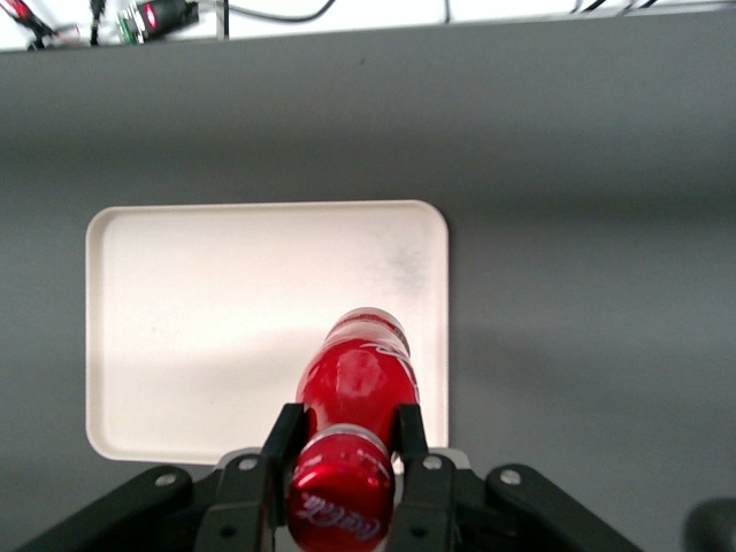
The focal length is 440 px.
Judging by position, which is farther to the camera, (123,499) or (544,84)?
(544,84)

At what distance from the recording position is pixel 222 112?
1.476 feet

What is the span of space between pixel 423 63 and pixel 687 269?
1.042ft

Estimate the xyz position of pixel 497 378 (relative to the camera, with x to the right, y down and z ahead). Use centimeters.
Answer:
(11.9, 9.8, 42.5)

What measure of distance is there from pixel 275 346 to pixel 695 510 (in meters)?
0.424

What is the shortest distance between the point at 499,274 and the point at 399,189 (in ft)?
0.417

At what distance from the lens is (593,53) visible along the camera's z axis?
1.372 ft

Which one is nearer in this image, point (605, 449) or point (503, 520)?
point (503, 520)

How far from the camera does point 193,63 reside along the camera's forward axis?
1.486 feet

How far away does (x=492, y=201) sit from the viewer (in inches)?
16.77

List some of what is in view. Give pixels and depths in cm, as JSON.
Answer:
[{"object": "tray", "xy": [207, 322], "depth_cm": 44.9}, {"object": "bottle", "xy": [357, 385], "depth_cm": 14.6}]

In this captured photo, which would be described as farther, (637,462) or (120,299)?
(120,299)

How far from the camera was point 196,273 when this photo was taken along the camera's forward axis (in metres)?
0.451

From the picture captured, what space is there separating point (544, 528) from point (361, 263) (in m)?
0.359

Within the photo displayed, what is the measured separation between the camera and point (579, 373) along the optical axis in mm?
418

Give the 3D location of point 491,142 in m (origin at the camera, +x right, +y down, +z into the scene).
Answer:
(0.114, -0.130, 0.426)

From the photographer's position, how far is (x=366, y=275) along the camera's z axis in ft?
1.429

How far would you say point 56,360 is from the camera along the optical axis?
465 millimetres
